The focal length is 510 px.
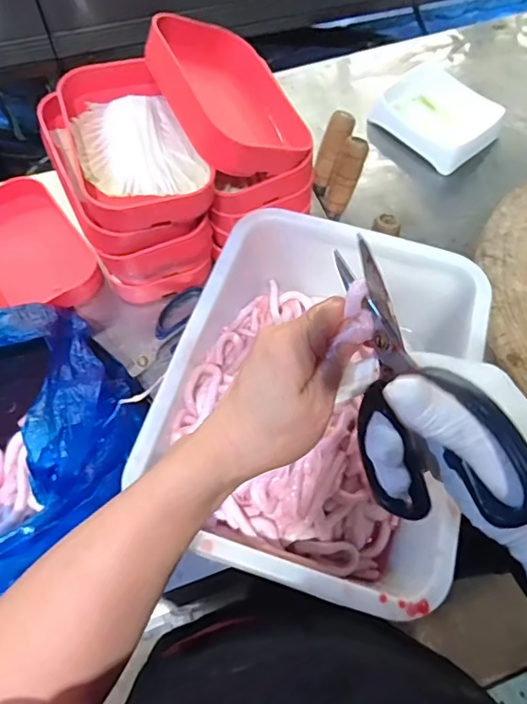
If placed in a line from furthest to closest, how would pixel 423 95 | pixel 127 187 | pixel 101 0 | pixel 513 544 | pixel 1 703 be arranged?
pixel 101 0
pixel 423 95
pixel 127 187
pixel 513 544
pixel 1 703

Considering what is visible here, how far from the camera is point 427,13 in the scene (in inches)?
84.50

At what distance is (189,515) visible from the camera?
0.28 meters

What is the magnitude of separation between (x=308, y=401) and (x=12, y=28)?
1616 mm

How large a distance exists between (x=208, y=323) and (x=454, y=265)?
0.25m

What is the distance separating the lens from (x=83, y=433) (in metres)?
0.42

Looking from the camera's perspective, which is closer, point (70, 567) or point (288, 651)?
point (70, 567)

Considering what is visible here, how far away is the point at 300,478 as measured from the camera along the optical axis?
424 mm

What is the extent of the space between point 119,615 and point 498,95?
866 mm

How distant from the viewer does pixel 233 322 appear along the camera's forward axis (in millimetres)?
551

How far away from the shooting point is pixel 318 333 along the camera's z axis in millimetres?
284

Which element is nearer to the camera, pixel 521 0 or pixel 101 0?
pixel 101 0

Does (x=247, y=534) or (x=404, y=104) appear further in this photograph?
(x=404, y=104)

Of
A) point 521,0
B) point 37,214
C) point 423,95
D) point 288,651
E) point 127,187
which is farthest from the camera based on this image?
point 521,0

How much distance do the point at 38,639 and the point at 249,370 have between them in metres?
0.17

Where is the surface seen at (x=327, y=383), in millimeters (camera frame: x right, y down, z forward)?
(35, 17, 285)

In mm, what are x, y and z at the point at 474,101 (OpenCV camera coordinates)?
(300, -356, 726)

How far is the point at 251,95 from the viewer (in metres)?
0.54

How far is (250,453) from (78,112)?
0.43m

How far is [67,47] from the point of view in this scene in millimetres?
1111

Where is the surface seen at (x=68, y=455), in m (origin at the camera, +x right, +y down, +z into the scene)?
(-0.151, 0.080, 0.400)

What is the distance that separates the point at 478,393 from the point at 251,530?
23.6 cm

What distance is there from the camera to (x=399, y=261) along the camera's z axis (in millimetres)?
522
